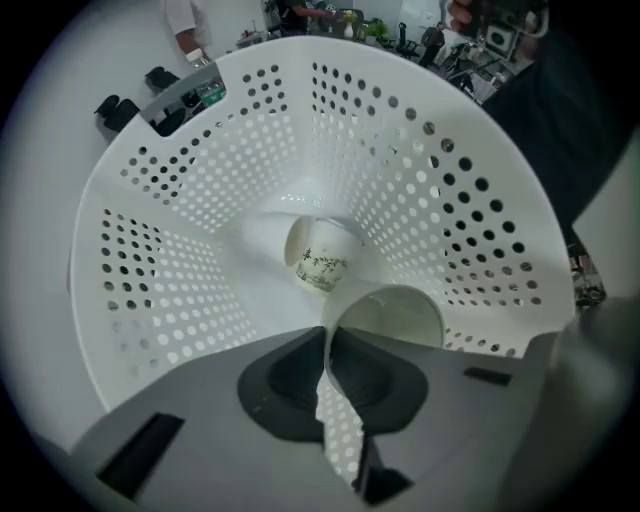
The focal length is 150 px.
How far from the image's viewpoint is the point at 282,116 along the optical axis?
0.160 metres

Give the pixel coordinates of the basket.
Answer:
(199, 199)
